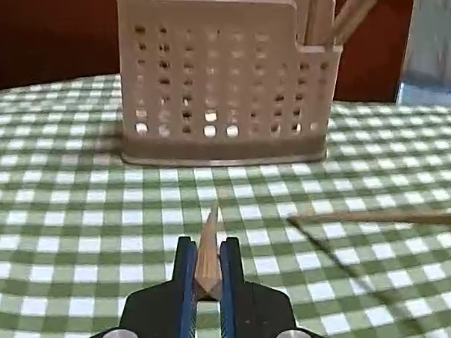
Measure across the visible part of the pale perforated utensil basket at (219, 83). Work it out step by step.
True size ~ 17.6 cm
Edges: (121, 76), (336, 69)
Size in the image = sqrt((336 - 121)**2 + (76 - 69)**2) = 215 px
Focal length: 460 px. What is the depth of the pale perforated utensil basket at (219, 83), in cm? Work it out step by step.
Depth = focal length * true size / size in the image = 460 * 17.6 / 215 = 37.7 cm
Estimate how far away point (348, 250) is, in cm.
30.0
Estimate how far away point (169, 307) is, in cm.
9.1
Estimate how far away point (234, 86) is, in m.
0.364
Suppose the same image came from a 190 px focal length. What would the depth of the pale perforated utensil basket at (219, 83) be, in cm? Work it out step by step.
Depth = focal length * true size / size in the image = 190 * 17.6 / 215 = 15.6 cm
